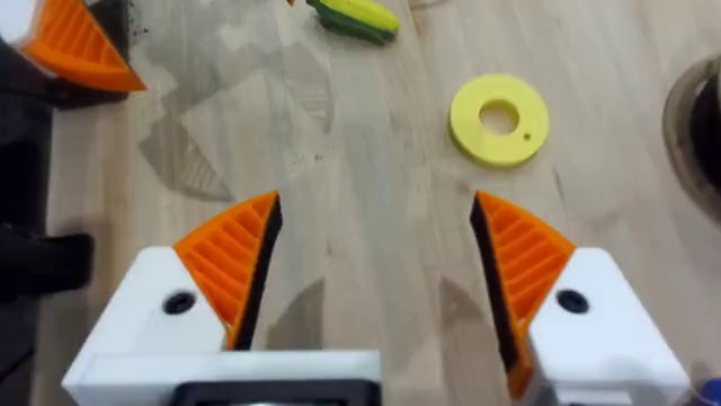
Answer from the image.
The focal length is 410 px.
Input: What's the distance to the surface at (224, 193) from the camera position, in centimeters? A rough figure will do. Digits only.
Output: 37
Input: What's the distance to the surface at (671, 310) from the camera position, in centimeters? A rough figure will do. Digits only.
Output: 33
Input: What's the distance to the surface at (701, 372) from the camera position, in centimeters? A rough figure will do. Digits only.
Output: 32
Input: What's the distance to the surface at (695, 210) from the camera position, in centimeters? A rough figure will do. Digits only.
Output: 36
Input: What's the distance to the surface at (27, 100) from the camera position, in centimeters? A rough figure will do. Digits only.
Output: 39
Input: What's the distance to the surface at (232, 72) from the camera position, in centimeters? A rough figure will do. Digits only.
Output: 41
